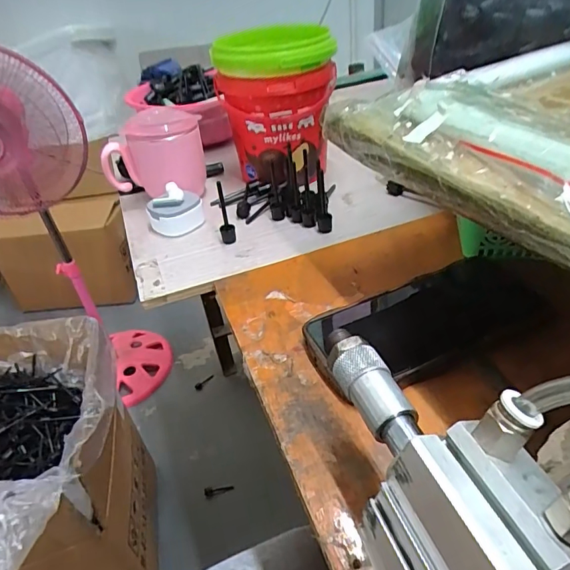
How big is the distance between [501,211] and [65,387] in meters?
0.825

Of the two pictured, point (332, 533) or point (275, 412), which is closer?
point (332, 533)

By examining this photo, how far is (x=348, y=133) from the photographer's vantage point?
0.309m

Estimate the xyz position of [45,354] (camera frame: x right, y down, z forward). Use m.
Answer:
(-0.432, 0.126, 0.829)

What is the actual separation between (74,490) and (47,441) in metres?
0.183

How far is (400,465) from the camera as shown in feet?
0.520

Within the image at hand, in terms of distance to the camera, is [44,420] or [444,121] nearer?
[444,121]

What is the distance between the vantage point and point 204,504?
3.307 ft

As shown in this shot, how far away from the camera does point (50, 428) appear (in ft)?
2.495

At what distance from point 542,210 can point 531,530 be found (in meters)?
0.121

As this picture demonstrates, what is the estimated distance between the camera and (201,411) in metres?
1.209

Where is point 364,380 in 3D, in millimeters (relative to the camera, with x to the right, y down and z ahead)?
(36, 44, 210)

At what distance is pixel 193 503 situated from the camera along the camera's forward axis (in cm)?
100.8

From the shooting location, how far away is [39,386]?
2.675 ft

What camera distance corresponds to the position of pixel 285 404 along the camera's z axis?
29.3 cm

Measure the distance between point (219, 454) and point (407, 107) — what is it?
3.215ft

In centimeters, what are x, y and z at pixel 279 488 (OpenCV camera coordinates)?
(-1.3, 44.8, 101.1)

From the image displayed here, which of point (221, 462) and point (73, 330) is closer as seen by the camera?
point (73, 330)

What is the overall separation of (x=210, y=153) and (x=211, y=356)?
832mm

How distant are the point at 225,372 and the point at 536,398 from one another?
1.160 m

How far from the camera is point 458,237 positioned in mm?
407

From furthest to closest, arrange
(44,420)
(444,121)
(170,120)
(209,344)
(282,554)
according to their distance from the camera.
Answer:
(209,344), (44,420), (170,120), (282,554), (444,121)

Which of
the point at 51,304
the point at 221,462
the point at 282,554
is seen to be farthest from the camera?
the point at 51,304
